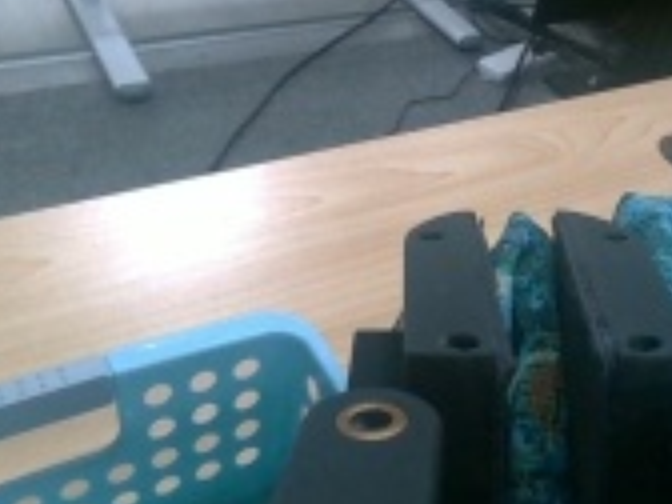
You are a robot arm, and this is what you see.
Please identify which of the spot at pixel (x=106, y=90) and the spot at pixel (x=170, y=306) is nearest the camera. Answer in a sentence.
The spot at pixel (x=170, y=306) is closer.
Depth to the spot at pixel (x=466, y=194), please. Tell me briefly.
50.2 centimeters from the camera.
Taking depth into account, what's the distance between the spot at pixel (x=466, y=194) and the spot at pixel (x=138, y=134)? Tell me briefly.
Roughly 120.6 centimeters in a straight line.
